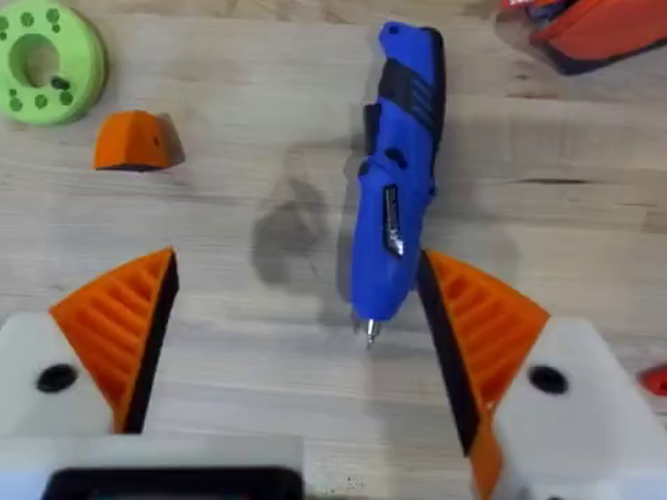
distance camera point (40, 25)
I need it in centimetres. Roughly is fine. 34 cm
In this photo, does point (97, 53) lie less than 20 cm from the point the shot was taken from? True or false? False
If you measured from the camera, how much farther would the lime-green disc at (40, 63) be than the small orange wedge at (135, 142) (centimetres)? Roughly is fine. 5 cm
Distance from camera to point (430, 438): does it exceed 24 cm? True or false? True
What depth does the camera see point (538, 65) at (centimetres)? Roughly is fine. 37 cm
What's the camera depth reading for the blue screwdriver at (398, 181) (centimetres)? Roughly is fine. 34 cm
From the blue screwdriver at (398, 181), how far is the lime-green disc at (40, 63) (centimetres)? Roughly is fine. 28 cm
